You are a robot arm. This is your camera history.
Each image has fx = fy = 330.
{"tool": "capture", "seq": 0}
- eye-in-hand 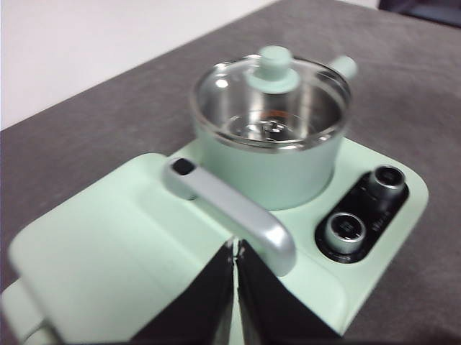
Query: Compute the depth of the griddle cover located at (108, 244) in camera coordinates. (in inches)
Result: 11.1
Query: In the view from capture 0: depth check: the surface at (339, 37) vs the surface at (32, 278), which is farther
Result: surface at (339, 37)
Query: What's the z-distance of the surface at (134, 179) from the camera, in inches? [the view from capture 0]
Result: 13.3
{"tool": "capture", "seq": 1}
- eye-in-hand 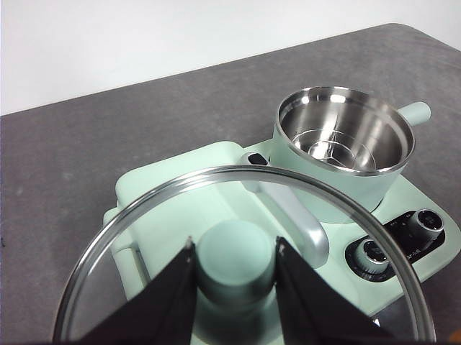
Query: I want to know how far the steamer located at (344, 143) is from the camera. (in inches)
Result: 17.4
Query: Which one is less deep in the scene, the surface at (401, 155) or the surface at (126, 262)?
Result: surface at (126, 262)
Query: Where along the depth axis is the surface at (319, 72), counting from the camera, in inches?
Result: 28.8
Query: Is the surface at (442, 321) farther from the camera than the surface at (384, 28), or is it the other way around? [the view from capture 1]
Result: surface at (384, 28)
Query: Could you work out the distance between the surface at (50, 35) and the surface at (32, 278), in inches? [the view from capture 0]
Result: 16.9
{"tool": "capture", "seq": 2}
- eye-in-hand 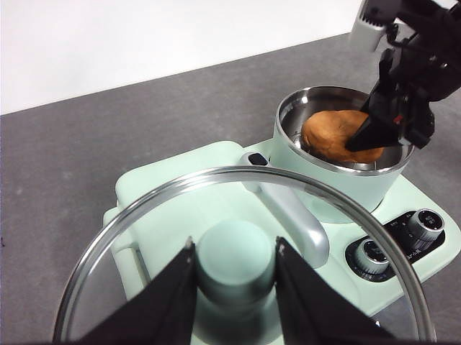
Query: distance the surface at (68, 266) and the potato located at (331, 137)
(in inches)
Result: 13.5
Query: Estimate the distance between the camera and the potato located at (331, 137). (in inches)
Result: 14.6
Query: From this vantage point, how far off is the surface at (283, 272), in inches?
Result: 3.7
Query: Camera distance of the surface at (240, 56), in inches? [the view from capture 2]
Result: 29.7
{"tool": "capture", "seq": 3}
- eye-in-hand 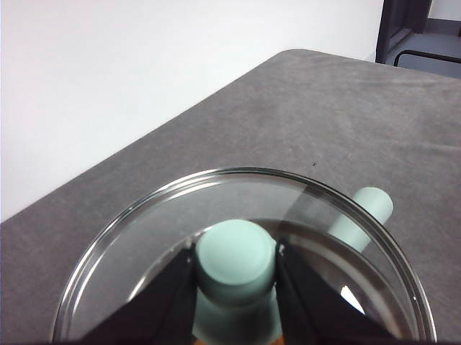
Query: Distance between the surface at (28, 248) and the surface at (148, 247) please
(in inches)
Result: 12.5
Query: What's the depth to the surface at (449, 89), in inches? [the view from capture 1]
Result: 28.1
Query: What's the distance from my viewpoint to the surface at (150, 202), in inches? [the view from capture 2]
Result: 7.4
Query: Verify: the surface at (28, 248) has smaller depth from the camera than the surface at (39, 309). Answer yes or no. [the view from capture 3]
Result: No
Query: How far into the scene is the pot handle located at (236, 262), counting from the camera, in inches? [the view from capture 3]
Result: 4.2
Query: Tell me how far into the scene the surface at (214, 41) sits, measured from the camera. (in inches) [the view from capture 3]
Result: 24.8
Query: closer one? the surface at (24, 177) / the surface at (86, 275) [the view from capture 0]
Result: surface at (86, 275)
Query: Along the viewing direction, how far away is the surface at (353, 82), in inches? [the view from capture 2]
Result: 27.9
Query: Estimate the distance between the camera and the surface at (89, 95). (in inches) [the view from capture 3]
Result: 19.0
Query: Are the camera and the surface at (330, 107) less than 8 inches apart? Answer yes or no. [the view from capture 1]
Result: No
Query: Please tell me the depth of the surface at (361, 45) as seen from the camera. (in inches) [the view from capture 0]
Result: 27.4
